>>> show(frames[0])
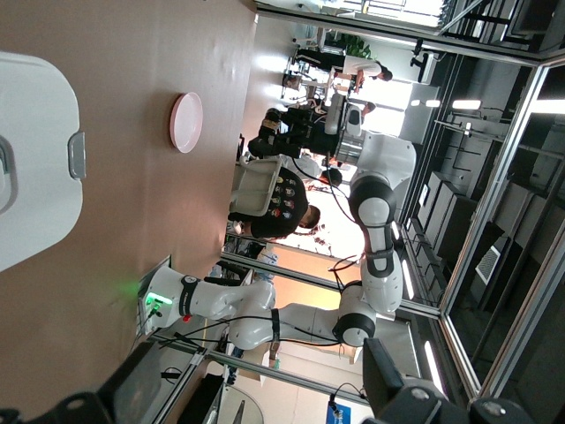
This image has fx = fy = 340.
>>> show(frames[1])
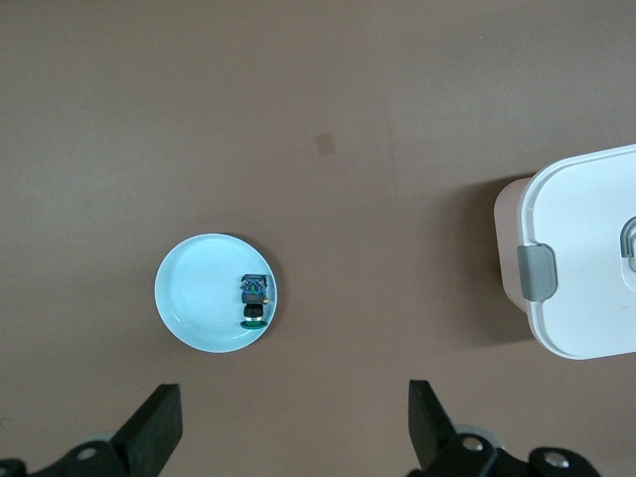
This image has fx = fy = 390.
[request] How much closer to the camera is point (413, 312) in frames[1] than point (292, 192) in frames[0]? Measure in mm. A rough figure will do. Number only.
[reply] 1831
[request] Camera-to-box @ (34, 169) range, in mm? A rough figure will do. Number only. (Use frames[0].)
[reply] 402
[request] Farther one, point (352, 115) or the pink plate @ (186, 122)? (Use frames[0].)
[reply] pink plate @ (186, 122)
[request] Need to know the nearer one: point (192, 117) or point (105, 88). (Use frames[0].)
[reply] point (105, 88)
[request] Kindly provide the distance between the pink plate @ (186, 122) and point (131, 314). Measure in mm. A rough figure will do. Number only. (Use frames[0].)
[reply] 609
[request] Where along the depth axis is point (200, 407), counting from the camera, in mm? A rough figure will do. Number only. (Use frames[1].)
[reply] 620
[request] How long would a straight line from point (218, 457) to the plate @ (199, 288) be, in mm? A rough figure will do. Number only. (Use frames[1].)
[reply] 290
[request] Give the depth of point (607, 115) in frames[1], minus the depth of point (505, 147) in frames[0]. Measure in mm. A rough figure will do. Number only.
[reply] -845
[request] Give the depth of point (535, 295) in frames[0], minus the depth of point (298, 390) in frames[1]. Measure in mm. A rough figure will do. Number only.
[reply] 320
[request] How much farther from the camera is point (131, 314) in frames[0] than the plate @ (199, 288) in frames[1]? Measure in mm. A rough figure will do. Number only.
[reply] 431
